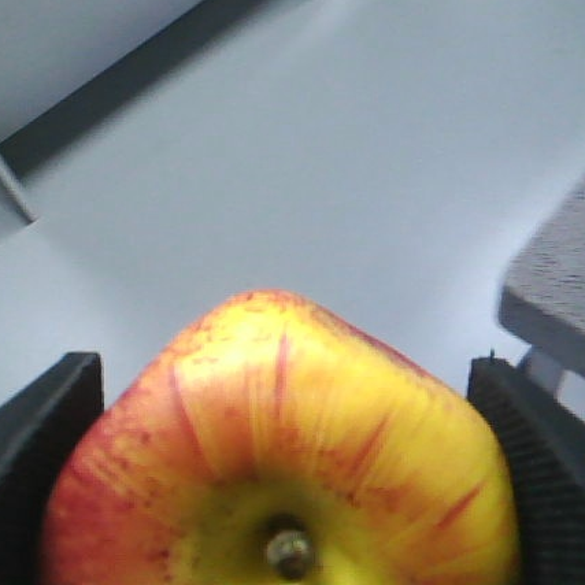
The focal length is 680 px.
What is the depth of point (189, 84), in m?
1.854
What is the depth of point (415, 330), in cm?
129.2
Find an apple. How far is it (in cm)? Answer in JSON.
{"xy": [280, 448], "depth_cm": 8.7}
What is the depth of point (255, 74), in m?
1.835
